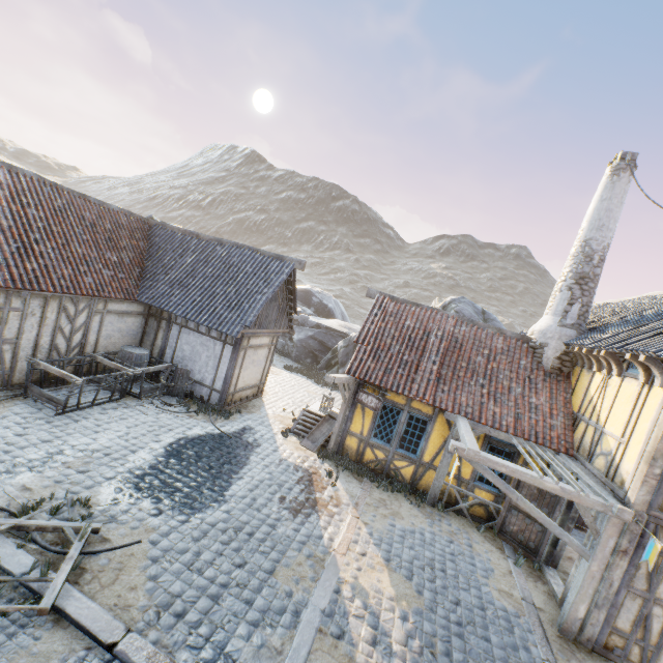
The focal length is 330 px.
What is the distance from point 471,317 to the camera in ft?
61.3

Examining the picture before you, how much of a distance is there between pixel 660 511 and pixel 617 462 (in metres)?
1.04

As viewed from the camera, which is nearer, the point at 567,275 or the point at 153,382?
the point at 567,275

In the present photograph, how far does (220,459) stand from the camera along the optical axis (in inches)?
356

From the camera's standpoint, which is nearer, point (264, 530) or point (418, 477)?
point (264, 530)

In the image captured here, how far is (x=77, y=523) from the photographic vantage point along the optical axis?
5605 mm

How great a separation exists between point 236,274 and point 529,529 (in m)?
12.3

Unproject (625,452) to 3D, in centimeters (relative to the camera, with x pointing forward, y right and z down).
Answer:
(699, 619, 255)

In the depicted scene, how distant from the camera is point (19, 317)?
8.85 m

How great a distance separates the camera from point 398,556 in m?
7.44

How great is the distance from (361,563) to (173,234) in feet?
45.2

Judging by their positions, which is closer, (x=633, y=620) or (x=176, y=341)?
(x=633, y=620)

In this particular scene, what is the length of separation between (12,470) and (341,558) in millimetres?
6774

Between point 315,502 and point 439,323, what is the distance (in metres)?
7.09

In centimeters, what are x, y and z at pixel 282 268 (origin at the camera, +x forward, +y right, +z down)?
(1268, -188, -240)

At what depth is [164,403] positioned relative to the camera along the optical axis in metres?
11.2

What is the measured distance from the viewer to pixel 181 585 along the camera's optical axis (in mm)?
5297

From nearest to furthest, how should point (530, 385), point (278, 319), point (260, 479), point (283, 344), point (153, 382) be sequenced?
point (260, 479) < point (530, 385) < point (153, 382) < point (278, 319) < point (283, 344)

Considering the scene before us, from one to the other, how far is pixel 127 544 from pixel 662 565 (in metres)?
9.67

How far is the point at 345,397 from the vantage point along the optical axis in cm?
1073

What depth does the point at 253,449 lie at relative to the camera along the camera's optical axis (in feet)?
33.2

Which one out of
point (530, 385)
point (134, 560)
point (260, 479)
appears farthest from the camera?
point (530, 385)

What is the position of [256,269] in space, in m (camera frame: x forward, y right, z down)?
(12.67, -2.87, -2.36)
